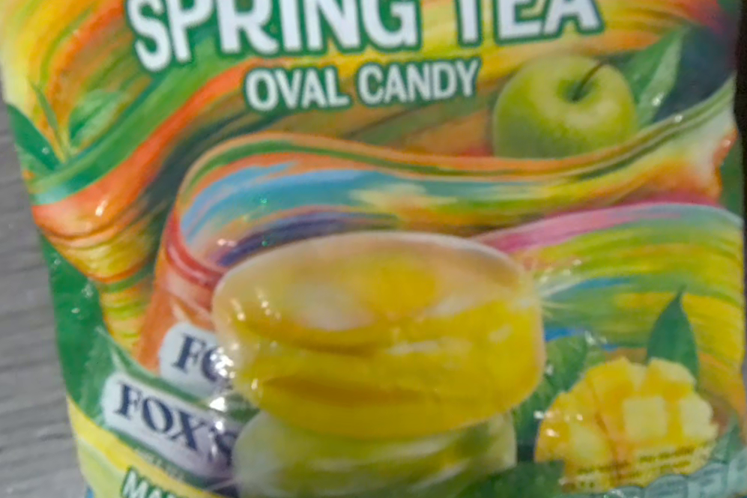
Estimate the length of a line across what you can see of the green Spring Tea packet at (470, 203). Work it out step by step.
Real size: about 11.8 cm
Edges: (31, 203), (742, 203)
Size in the image = 742 - 31 = 711 px
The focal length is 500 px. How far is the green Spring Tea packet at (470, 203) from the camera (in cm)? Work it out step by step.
Distance = focal length * real size / size in the image = 500 * 11.8 / 711 = 8.3 cm
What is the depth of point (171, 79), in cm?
7.4
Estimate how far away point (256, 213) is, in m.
0.08
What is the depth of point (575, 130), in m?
0.08
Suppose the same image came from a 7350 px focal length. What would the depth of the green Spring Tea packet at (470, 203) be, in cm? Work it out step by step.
Distance = focal length * real size / size in the image = 7350 * 11.8 / 711 = 122.0 cm
